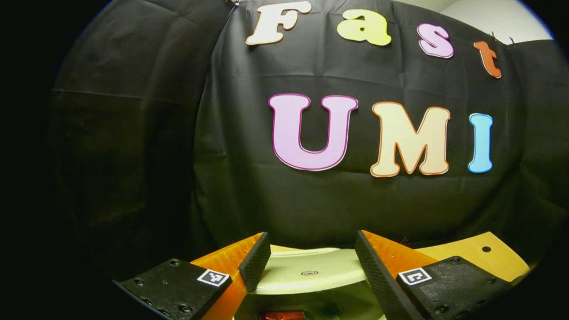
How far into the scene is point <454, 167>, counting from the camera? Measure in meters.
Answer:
0.454 meters
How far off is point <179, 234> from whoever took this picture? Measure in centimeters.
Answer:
63.6 centimeters
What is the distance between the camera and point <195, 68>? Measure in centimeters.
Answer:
56.5 centimeters
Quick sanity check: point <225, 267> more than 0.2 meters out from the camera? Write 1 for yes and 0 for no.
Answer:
0
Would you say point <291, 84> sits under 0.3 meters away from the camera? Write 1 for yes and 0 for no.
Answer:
0
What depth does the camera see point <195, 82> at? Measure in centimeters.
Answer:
60.3 centimeters
